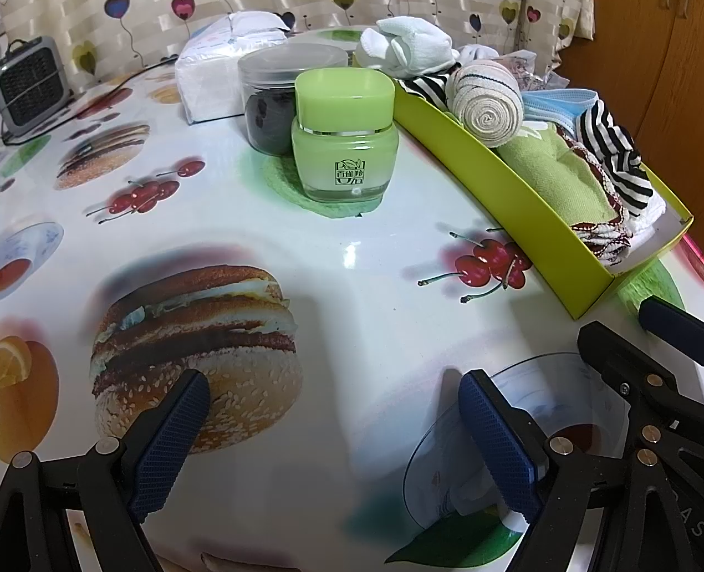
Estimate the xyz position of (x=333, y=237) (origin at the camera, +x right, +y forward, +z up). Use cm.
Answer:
(-0.8, 16.1, 2.3)

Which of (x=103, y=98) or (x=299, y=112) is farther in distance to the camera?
(x=103, y=98)

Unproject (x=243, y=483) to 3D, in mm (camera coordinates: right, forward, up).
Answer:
(-35, 95, -65)

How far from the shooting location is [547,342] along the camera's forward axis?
0.131 meters

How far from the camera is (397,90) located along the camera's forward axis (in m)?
0.210

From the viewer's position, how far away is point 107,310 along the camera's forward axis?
0.427ft

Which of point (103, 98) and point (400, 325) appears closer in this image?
point (400, 325)

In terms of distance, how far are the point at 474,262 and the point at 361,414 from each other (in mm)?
89

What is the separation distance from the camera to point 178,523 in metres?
0.083

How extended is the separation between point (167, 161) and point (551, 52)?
3.195ft

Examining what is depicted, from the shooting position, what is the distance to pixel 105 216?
167mm

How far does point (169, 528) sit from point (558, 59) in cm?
113.9

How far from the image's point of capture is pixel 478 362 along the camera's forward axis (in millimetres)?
126

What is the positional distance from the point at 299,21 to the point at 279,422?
26.96 inches

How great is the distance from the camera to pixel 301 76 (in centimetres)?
14.4

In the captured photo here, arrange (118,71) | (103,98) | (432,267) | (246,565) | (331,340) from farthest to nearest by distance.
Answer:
1. (118,71)
2. (103,98)
3. (432,267)
4. (331,340)
5. (246,565)

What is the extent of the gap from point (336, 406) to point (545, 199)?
5.44 inches

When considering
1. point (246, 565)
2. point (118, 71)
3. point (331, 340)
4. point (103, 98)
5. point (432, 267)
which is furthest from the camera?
point (118, 71)

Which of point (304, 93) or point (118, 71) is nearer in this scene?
point (304, 93)

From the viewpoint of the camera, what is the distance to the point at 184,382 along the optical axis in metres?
0.095

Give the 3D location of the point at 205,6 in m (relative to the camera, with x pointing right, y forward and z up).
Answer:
(-0.253, 0.417, 0.501)

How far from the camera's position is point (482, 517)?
0.294 ft
